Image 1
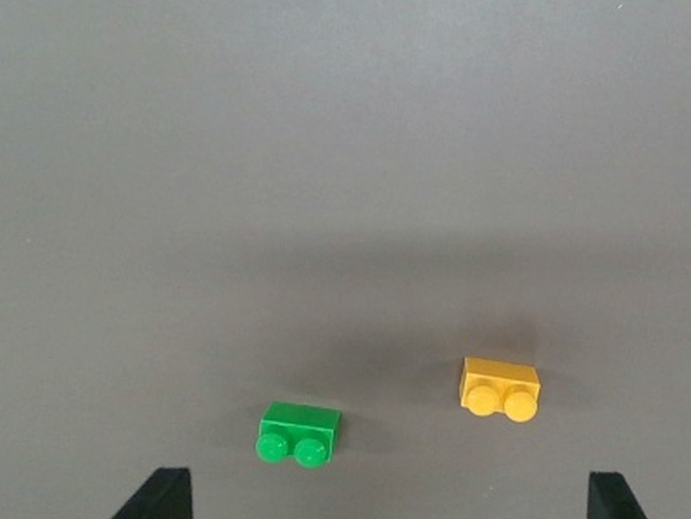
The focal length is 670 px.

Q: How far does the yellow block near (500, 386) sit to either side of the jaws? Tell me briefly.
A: It's 63 mm right.
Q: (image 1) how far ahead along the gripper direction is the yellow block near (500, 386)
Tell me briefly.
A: Around 385 mm to go.
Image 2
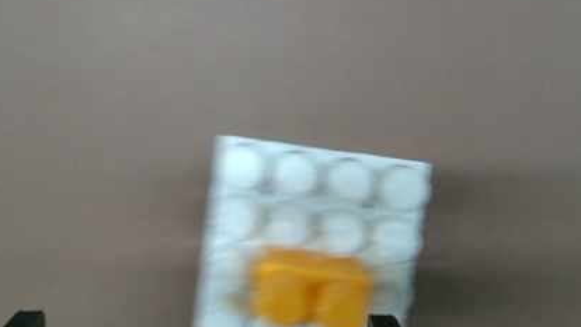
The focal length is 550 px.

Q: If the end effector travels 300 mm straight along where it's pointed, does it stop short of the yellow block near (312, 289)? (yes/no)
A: No.
